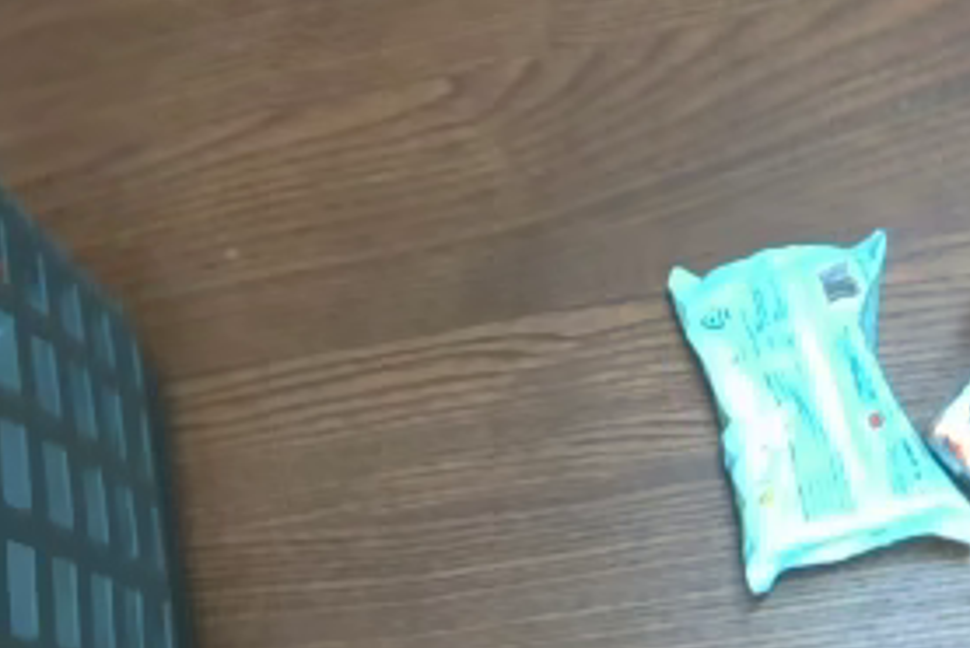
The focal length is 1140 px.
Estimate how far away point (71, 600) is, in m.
0.325
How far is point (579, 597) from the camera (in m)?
0.420
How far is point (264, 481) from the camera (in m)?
0.456
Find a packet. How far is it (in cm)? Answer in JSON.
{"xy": [842, 488], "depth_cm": 39.1}
